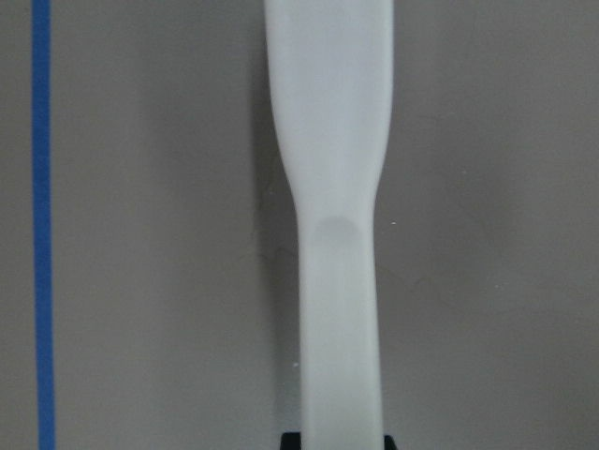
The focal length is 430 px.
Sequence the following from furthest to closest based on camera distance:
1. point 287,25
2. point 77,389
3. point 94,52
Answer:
point 77,389
point 94,52
point 287,25

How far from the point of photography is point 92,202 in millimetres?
243

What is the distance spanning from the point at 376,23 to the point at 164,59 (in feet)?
0.441

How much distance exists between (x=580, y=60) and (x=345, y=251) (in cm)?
19.7

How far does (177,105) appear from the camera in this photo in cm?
23.8

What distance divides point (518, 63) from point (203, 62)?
6.79 inches

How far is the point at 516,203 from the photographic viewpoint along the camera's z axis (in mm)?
247

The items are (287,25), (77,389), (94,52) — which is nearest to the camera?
(287,25)

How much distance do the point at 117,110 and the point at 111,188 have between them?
0.043 metres

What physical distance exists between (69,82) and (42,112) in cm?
2.3

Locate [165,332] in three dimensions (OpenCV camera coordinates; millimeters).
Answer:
(-79, 63, 253)

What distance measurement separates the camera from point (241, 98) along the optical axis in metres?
0.238

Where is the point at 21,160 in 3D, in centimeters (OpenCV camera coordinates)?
(-15.5, -3.5, 24.0)

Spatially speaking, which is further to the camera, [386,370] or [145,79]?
[386,370]

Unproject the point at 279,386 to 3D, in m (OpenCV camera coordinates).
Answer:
(-0.013, 0.097, 0.258)

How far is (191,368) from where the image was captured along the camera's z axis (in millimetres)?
256

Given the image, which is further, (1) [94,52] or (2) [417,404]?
(2) [417,404]

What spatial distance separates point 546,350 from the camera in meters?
0.257

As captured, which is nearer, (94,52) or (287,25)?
(287,25)

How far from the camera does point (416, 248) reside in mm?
249

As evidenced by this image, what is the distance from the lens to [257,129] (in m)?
0.240

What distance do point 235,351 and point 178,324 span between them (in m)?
0.037

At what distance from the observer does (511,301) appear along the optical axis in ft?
0.831
